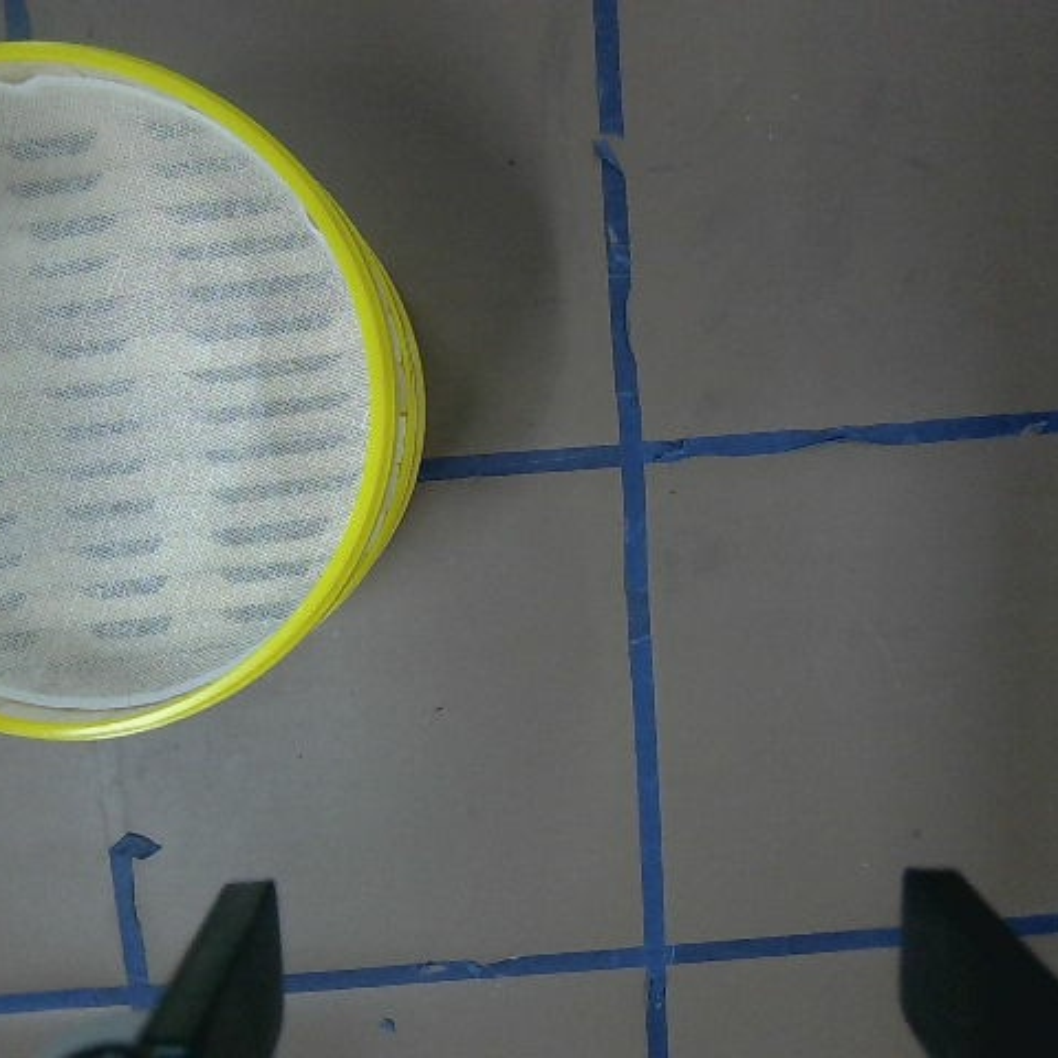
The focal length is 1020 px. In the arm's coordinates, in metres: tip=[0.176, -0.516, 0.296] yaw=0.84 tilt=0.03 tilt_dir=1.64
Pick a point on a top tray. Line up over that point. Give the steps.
Top tray: at (87, 397)
Spot straight below the gripper: (524, 607)
Gap right in the picture ≈ -0.153 m
Gap up in the picture ≈ 0.091 m
Picture right, in the arm's axes = (cos(yaw), sin(yaw)) = (cos(0.84), sin(0.84)) = (0.667, 0.745)
Picture up, in the arm's axes = (-sin(yaw), cos(yaw)) = (-0.745, 0.667)
Move = gap right × picture right + gap up × picture up = -0.153 × (0.667, 0.745) + 0.091 × (-0.745, 0.667) = (-0.170, -0.053) m
Goal = tip + move = (0.176, -0.516) + (-0.170, -0.053) = (0.006, -0.569) m
Distance to move = √((-0.170)² + (-0.053)²) = 0.178 m
Already lined up (within 0.02 m)? 0.178 ≥ 0.02, so no
